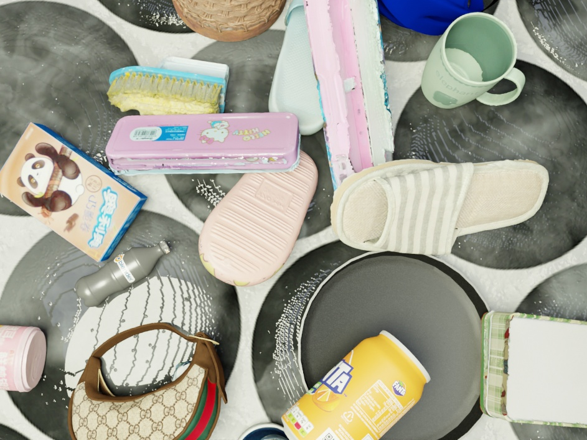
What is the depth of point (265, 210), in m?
0.598
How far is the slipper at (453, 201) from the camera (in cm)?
62.4
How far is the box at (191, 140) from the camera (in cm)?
63.6
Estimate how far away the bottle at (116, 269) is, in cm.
63.7
